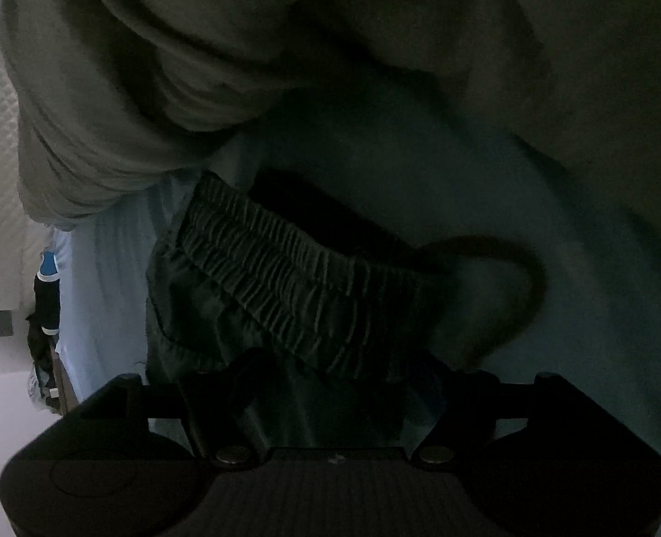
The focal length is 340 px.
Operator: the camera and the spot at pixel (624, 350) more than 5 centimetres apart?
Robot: Yep.
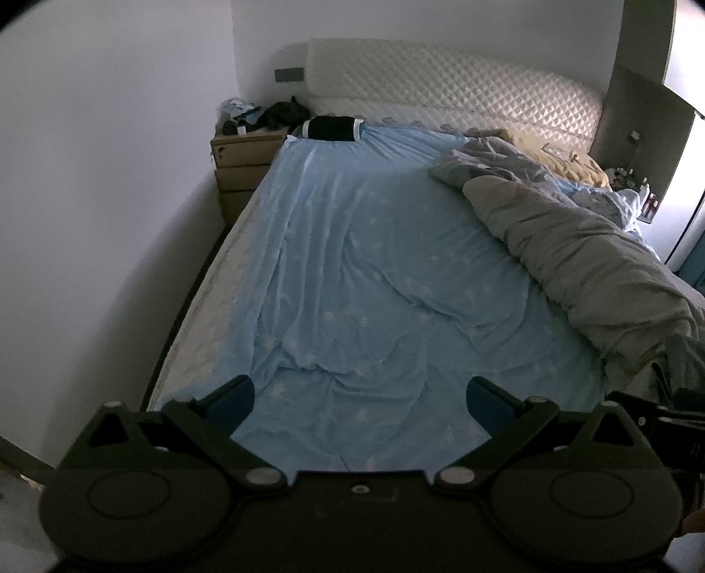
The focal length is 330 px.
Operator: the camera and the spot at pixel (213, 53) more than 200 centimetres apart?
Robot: Nope.
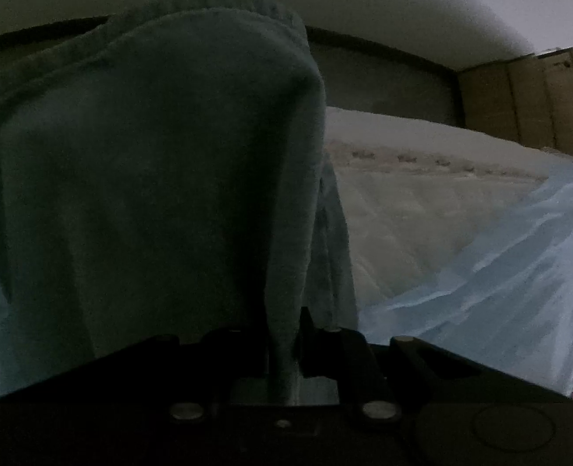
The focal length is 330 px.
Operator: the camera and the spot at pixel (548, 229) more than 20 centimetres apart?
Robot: Yep.
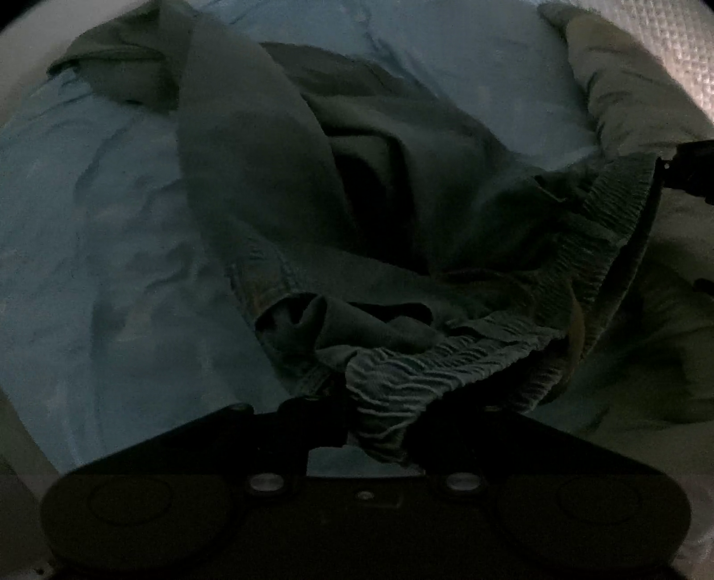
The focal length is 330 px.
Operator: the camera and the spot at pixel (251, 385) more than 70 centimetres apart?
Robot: Nope.
